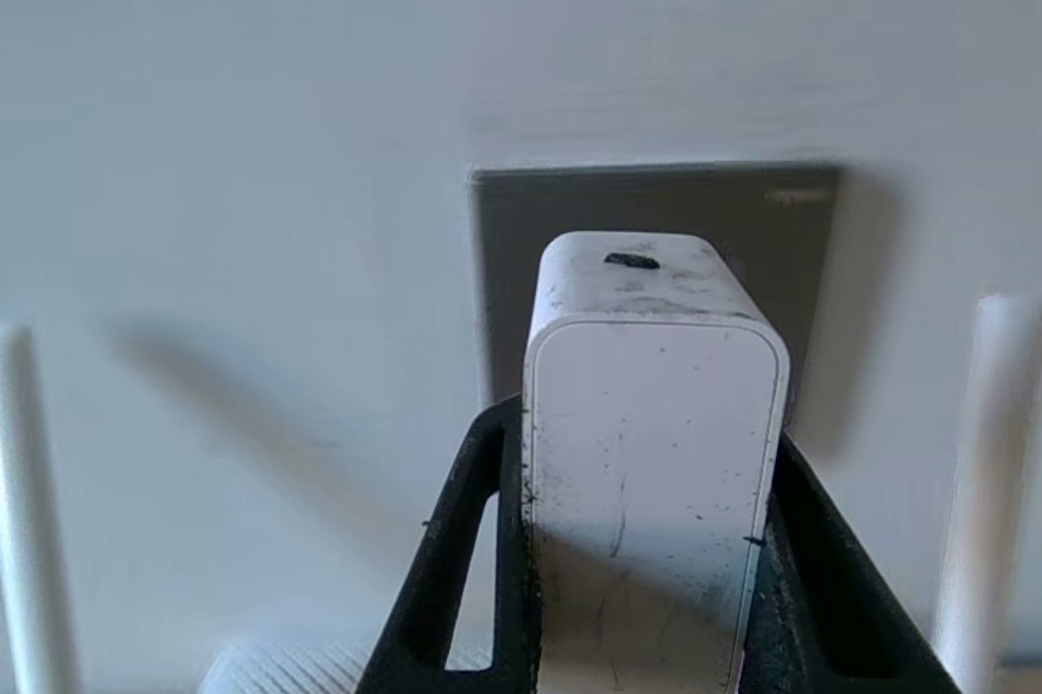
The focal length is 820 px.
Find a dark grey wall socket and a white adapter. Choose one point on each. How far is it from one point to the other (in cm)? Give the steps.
Dark grey wall socket: at (751, 205), depth ≈ 19.6 cm
White adapter: at (657, 355), depth ≈ 9.0 cm
Gap across the image ≈ 6.2 cm
Depth gap = 19.6 - 9.0 = 10.6 cm
Straight-line distance = √(gap across the image² + depth gap²) = √(6.2² + 10.6²) = 12.3 cm
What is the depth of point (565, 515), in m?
0.098
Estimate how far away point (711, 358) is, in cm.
9.0
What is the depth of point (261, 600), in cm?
27.1
